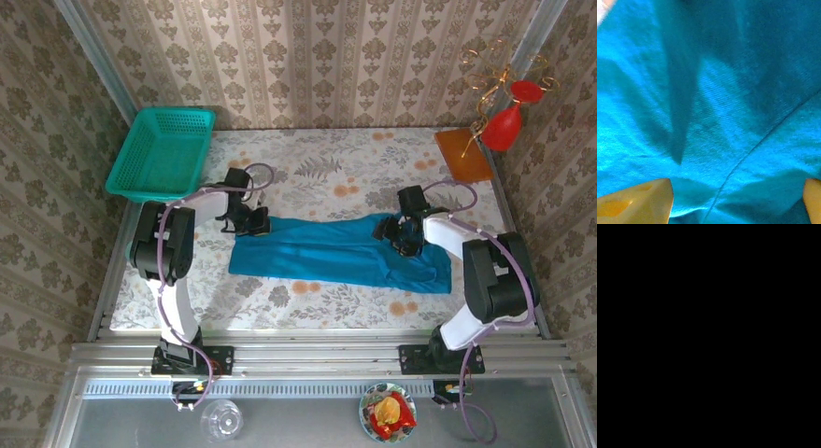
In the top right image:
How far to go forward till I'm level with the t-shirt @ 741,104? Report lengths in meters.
0.009
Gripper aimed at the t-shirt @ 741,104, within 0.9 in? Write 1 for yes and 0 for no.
0
